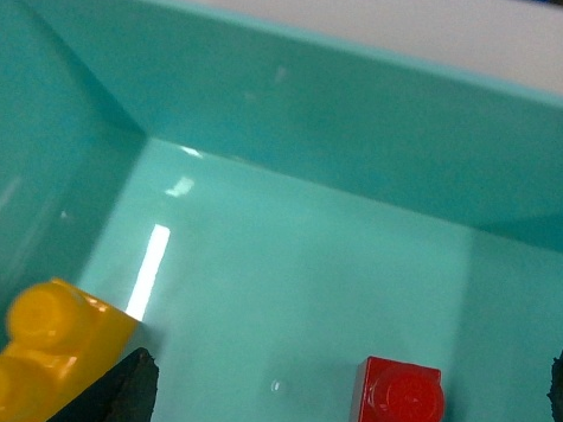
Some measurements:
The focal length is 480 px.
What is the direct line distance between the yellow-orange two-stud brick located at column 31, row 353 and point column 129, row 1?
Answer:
0.142 metres
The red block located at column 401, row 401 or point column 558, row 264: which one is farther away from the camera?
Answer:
point column 558, row 264
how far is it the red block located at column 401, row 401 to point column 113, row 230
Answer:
0.170 metres
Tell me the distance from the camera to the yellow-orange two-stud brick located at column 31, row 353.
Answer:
0.191 metres
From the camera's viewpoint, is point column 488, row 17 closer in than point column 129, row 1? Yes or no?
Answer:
no
